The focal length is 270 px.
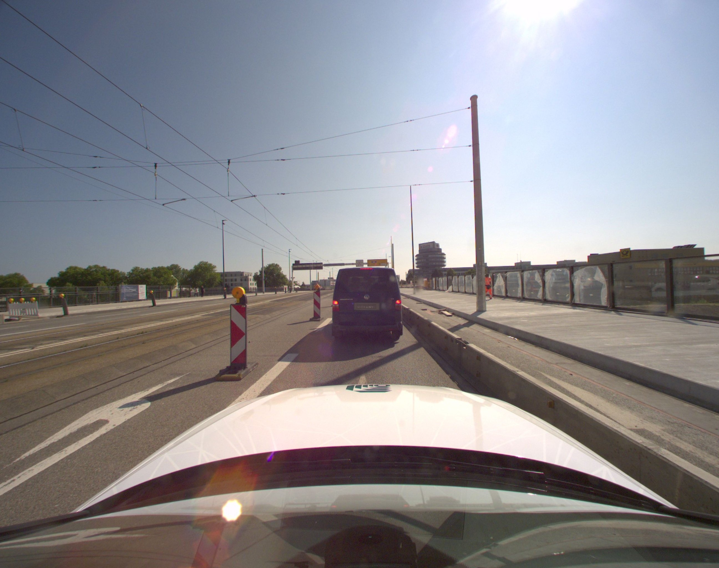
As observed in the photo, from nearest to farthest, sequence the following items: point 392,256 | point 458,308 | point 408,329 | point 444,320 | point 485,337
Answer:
1. point 485,337
2. point 408,329
3. point 444,320
4. point 458,308
5. point 392,256

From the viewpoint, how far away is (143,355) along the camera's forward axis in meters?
5.30

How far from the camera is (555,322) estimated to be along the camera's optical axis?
8.36 m

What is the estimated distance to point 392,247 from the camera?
189 ft

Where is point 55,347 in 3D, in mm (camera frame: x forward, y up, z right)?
(6133, -1473, -7052)

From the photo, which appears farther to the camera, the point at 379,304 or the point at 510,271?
the point at 510,271

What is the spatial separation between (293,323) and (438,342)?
596cm

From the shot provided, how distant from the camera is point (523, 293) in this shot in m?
16.5

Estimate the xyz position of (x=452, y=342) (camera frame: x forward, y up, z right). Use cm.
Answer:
(511, -113, 168)

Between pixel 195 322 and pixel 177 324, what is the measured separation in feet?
1.74

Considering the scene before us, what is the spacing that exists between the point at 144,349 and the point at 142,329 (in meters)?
3.58

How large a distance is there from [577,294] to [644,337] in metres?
7.33

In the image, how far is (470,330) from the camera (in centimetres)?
853

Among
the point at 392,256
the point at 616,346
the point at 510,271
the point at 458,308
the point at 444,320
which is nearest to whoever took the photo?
the point at 616,346

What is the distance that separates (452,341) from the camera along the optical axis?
504 centimetres

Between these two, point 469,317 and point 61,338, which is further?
point 469,317

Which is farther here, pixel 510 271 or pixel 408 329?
pixel 510 271

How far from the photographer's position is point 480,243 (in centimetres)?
1212

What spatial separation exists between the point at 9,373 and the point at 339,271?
5.93 metres

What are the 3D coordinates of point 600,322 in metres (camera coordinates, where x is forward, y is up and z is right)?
(7.94, -1.15, 6.96)

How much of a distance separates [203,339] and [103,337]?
2827mm

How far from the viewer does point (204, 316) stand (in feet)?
39.5

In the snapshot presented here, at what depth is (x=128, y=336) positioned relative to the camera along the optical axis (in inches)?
290
